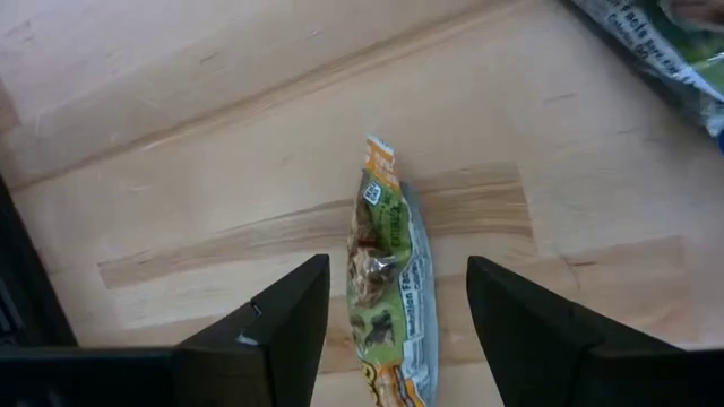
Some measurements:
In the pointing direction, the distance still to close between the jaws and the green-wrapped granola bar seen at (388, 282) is 1.1 inches.
